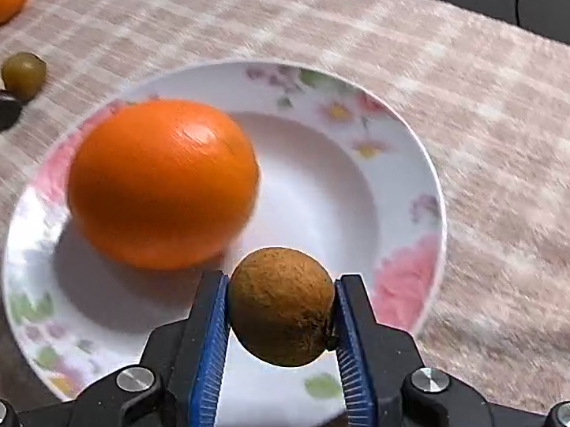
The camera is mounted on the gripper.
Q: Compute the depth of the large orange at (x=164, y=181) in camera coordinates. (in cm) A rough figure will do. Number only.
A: 16
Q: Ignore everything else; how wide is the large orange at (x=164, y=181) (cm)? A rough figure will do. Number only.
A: 7
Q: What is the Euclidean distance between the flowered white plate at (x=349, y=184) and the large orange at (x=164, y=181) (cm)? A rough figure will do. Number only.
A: 8
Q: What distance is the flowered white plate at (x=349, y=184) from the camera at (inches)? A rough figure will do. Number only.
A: 8
